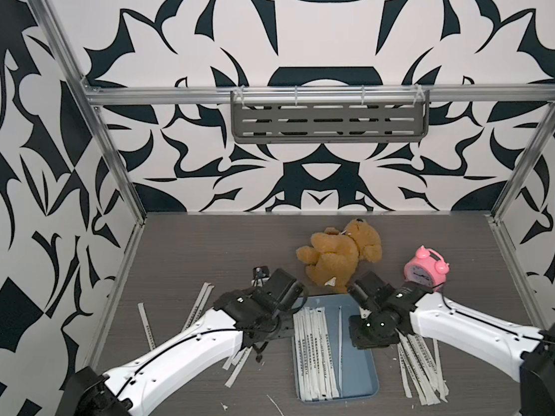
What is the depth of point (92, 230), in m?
1.01
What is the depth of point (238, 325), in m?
0.54
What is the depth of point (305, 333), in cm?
95.8
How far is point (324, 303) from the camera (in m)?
1.01
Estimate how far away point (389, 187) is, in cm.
120.6
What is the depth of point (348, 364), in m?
0.91
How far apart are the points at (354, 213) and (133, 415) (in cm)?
98.5
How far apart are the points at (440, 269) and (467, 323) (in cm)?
44.3
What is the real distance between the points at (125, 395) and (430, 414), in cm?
67.1
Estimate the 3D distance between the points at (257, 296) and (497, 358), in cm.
37.0
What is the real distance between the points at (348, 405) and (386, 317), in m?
0.33
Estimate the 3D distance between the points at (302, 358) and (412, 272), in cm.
38.3
